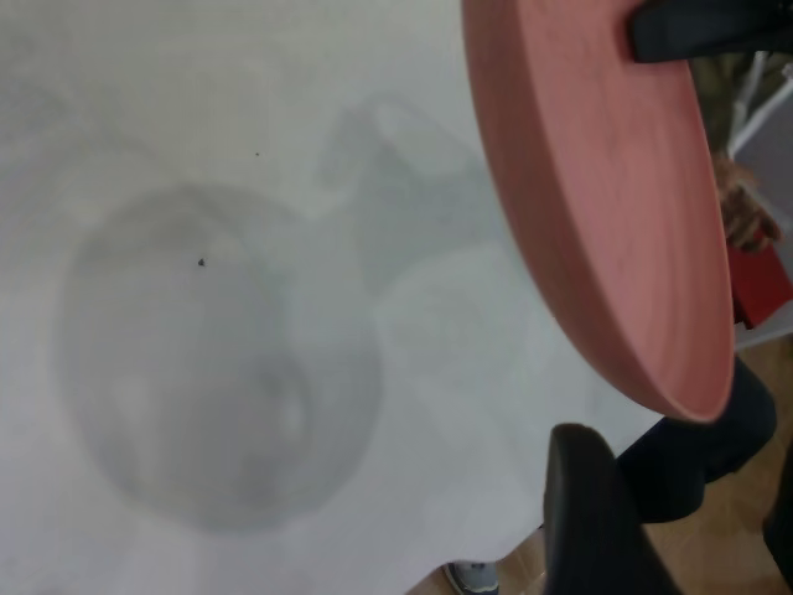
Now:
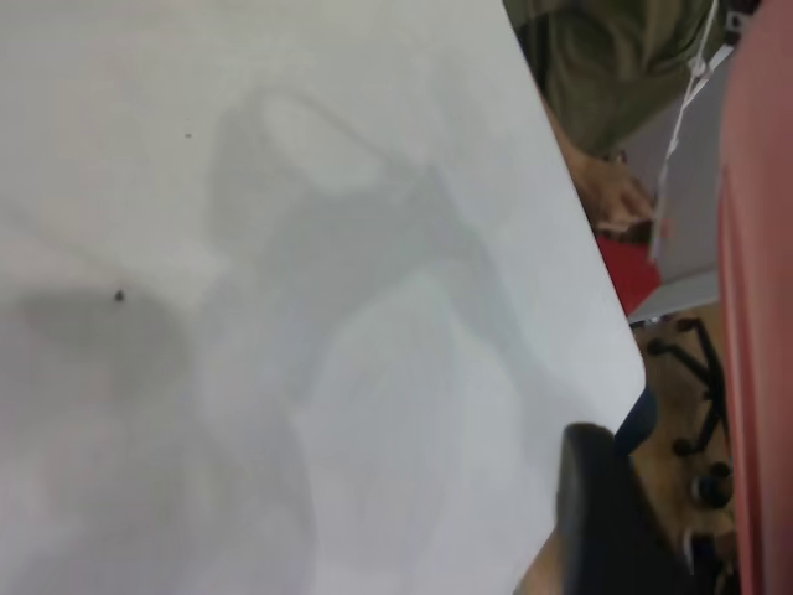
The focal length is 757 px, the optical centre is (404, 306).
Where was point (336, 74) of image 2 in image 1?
[382, 111]
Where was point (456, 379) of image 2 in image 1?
[487, 350]
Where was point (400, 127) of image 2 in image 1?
[441, 148]
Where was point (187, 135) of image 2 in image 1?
[255, 160]
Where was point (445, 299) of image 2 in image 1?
[479, 285]
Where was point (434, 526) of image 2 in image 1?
[458, 462]
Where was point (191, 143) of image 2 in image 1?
[257, 165]
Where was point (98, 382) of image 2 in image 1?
[183, 324]
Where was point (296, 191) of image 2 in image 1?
[342, 199]
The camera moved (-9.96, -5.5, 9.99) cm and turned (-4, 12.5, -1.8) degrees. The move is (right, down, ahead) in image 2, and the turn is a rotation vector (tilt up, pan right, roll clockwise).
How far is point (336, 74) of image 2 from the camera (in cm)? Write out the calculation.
Same point in image 1: (382, 111)
Lens distortion: small
Corrected for the turn = (382, 111) rotated by (4, -12.5, 1.8) degrees = (218, 43)
Parallax in x = 218 − 336 = -118 px
Pixels from centre = 218 − 404 = -186 px
Depth = (focal length × move right − pixels from centre × move ahead) / parallax = (757 × (-9.96) − (-186) × 9.99) / (-118) = (-7539.72 − (-1858.14)) / (-118) = -5681.58 / (-118) = 48.1 cm
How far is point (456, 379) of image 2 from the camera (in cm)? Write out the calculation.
Same point in image 1: (487, 350)
Lens distortion: small
Corrected for the turn = (487, 350) rotated by (4, -12.5, 1.8) degrees = (321, 297)
Parallax in x = 321 − 456 = -135 px
Pixels from centre = 321 − 404 = -83 px
Depth = (focal length × move right − pixels from centre × move ahead) / parallax = (757 × (-9.96) − (-83) × 9.99) / (-135) = (-7539.72 − (-829.17)) / (-135) = -6710.55 / (-135) = 49.7 cm
